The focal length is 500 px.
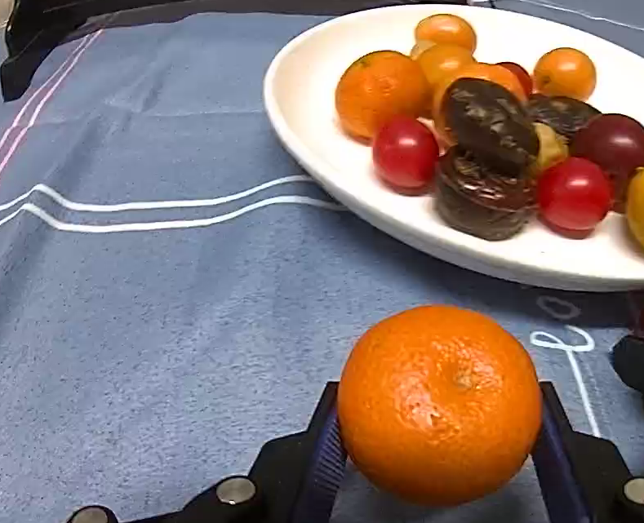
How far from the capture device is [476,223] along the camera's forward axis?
0.177 meters

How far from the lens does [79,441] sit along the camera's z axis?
14.0 centimetres

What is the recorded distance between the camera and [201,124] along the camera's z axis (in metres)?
0.259

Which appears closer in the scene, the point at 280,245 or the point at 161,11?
the point at 280,245

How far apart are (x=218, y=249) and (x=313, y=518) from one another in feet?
0.419

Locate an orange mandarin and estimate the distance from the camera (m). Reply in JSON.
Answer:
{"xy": [440, 404], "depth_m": 0.090}

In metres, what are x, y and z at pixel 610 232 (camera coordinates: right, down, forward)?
(0.120, -0.013, 0.186)

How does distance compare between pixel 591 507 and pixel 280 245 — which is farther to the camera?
pixel 280 245

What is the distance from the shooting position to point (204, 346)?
6.44 inches

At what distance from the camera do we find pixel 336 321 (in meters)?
0.168

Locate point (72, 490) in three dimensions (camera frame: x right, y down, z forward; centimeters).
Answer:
(-8.0, 6.7, 12.9)

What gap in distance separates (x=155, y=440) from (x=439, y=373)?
0.310ft

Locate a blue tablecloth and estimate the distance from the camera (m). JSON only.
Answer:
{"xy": [77, 307], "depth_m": 0.176}

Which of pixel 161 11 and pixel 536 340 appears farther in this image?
pixel 161 11

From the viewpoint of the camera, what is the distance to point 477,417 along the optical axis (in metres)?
0.088

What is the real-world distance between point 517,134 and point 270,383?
0.119 m

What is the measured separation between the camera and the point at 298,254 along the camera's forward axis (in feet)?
0.621

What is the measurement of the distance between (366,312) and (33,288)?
13.4cm

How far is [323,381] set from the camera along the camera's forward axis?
0.503 ft
